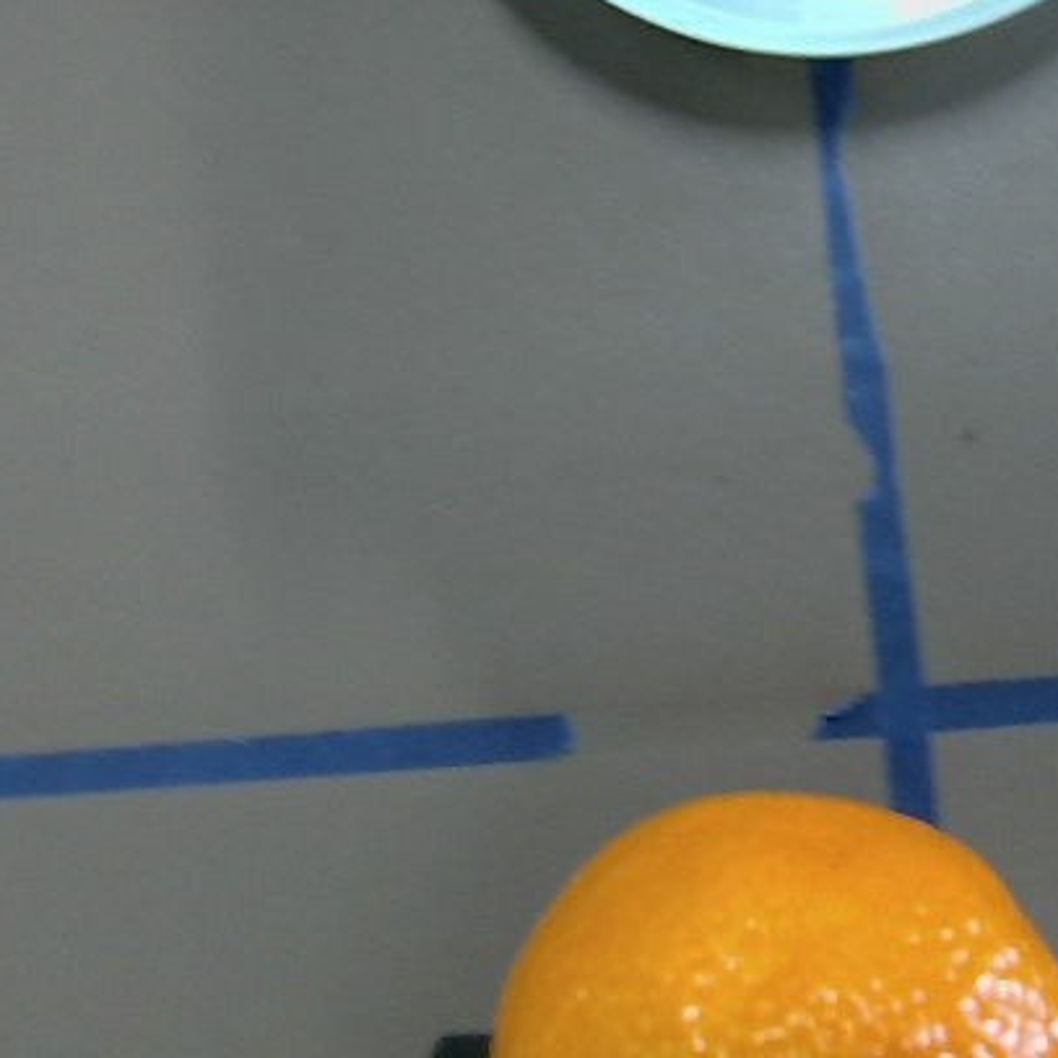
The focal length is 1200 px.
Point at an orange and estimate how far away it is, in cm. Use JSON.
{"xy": [747, 926], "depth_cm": 14.7}
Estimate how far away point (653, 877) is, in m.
0.157
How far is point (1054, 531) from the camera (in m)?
0.263
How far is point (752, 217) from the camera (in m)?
0.277
